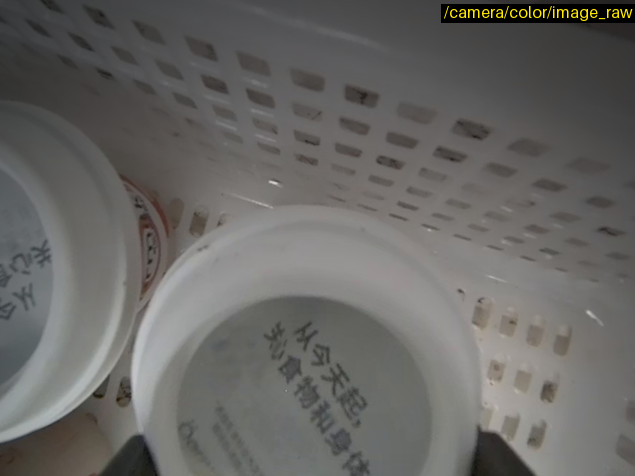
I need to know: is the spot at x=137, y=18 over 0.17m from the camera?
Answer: no
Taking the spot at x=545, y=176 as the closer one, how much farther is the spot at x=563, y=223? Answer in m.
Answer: It's 0.022m deeper.
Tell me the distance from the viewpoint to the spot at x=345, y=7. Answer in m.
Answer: Maybe 0.073m.
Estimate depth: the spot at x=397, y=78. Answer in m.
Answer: 0.080m from the camera.
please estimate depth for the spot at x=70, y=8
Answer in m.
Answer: Maybe 0.086m.
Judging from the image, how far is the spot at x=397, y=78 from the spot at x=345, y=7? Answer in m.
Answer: Roughly 0.014m.
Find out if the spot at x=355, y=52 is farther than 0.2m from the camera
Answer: no
